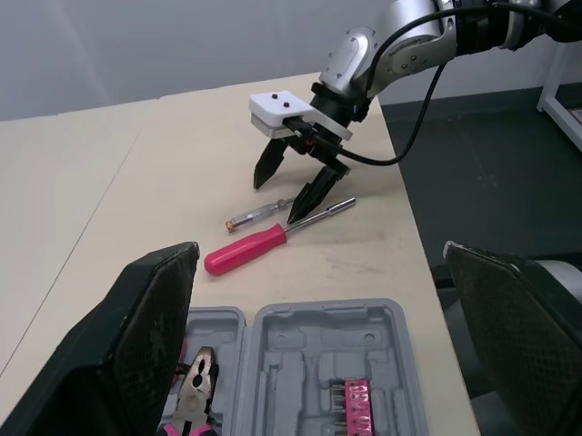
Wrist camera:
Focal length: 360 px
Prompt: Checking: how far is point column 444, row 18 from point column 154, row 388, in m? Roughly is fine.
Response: 0.33 m

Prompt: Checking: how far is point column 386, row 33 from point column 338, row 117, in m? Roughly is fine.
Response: 0.08 m

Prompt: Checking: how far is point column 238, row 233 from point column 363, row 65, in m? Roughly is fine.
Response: 0.21 m

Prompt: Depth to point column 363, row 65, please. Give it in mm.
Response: 332 mm

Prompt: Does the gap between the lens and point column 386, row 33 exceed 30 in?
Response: No

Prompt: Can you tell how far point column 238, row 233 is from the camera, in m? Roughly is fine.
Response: 0.39 m

